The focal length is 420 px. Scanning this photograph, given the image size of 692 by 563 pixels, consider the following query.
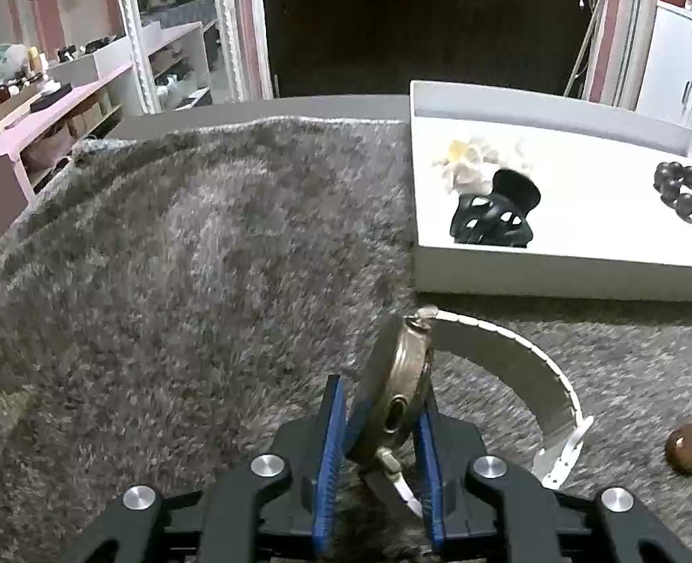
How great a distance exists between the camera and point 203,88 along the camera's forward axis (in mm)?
2023

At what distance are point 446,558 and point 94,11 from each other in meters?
1.793

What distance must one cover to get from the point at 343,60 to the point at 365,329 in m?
1.708

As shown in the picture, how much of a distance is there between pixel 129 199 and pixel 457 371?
273 mm

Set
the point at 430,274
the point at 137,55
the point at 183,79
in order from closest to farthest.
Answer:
the point at 430,274, the point at 137,55, the point at 183,79

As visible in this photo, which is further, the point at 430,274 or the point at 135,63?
the point at 135,63

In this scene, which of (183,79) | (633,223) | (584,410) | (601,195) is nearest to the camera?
(584,410)

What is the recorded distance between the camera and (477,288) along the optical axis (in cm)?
21.2

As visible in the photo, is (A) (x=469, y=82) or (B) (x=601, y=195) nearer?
(B) (x=601, y=195)

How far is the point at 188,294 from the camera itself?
0.743 ft

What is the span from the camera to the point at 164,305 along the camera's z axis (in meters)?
0.221

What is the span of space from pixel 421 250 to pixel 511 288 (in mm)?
55

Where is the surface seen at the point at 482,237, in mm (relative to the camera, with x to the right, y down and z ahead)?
(71, -23, 212)

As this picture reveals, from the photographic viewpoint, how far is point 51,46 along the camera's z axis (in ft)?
3.935

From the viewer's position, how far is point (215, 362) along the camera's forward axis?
193 mm

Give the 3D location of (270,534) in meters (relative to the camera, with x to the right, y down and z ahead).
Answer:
(-0.014, 0.045, 0.065)

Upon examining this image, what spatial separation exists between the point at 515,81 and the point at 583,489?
1.887m

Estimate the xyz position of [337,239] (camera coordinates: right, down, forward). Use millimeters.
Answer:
(-5, -25, 254)

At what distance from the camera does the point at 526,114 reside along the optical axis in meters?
0.358

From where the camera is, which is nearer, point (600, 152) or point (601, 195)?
point (601, 195)

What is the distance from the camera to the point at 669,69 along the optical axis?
104.7 centimetres

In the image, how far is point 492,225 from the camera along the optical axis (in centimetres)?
21.1

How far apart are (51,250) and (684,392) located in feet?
1.374
